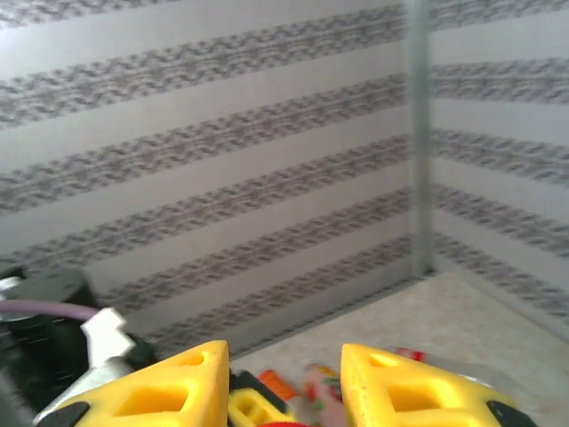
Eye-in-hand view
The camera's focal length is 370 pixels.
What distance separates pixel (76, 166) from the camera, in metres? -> 0.636 m
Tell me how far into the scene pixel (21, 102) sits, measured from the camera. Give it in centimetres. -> 57.9 cm
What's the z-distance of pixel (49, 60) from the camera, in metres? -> 0.576 m
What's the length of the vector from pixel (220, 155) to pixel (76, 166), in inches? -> 10.1 in
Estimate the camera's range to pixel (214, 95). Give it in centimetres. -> 68.7 cm
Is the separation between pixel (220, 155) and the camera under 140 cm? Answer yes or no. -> yes
